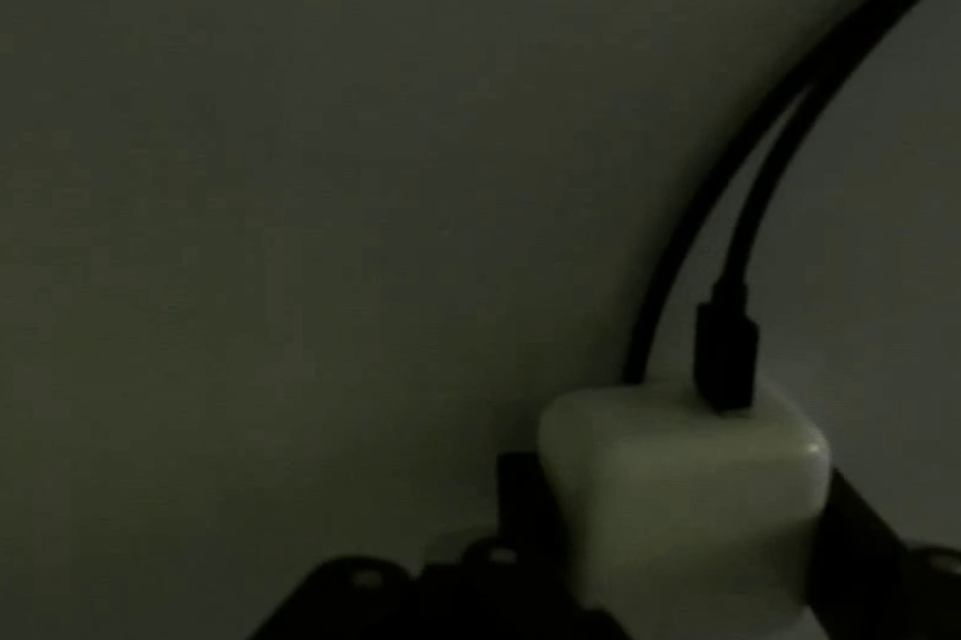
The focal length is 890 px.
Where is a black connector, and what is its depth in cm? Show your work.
Pixel: (727, 330)
Opposite edges: (722, 412), (730, 283)
Span in pixels = sqrt((730 - 722)^2 + (412 - 283)^2) = 129 px
Actual span: about 2.2 cm
Distance from the camera = focal length * actual span / span in pixels = 890 * 2.2 / 129 = 15.2 cm
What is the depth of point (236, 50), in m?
0.14
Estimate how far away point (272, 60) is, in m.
0.14
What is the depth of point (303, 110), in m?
0.14
